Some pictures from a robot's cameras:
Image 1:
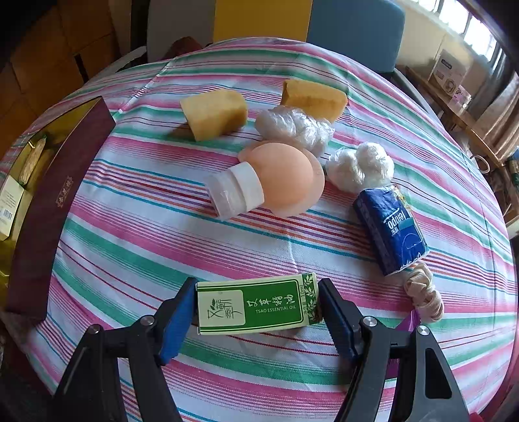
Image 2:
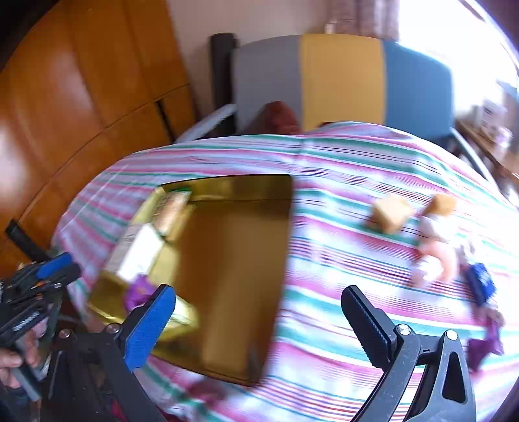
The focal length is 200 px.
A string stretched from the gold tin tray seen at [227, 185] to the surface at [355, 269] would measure 243 millimeters.
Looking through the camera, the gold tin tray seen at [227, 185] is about 337 millimeters away.
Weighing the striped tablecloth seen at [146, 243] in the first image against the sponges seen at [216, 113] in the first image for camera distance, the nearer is the striped tablecloth.
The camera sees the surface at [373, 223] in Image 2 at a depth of 275 millimeters.
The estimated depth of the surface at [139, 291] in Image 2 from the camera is 225 millimeters.
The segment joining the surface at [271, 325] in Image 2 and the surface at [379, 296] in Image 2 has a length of 136 millimeters.
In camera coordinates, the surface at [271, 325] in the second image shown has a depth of 205 millimeters.
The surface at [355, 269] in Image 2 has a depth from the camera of 233 millimeters.
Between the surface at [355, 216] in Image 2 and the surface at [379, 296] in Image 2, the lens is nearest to the surface at [379, 296] in Image 2.
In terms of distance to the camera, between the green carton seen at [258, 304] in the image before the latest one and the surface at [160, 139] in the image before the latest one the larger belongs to the surface at [160, 139] in the image before the latest one.
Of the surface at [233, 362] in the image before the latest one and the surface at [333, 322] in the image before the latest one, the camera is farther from the surface at [233, 362] in the image before the latest one.
